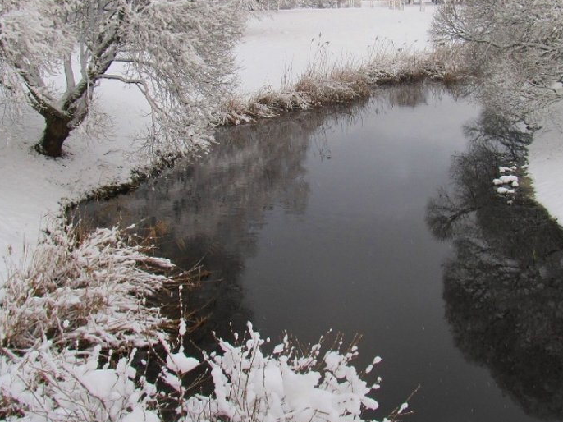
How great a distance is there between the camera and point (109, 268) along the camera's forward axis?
7.08 meters

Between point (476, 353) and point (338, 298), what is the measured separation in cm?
208

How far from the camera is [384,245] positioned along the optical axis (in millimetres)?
9633

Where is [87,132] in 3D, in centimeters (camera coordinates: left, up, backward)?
(433, 178, -1184)

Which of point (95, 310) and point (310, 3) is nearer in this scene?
point (95, 310)

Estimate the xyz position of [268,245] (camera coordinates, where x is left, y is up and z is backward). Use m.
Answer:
(0.22, -0.61, -9.75)

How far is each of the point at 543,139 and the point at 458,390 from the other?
1058 cm

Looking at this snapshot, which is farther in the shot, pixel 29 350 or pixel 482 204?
pixel 482 204

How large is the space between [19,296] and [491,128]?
49.5 feet

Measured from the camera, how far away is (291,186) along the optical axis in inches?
501

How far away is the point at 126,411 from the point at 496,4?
43.6 ft

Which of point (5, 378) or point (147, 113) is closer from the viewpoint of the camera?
point (5, 378)

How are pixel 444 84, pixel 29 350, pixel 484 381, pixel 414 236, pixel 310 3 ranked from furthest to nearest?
pixel 310 3
pixel 444 84
pixel 414 236
pixel 484 381
pixel 29 350

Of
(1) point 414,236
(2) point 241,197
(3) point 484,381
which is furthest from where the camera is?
(2) point 241,197

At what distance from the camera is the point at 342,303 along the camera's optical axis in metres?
7.81

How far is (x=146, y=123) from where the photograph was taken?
14625 mm

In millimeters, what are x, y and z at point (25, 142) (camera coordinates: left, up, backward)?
(5699, 1560, -11911)

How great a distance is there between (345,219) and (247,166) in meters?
4.34

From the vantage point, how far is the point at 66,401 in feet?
12.6

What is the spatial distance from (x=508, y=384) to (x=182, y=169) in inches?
389

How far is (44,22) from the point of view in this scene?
8.99 meters

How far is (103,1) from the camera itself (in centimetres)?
1023

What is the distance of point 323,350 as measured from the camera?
6787 mm
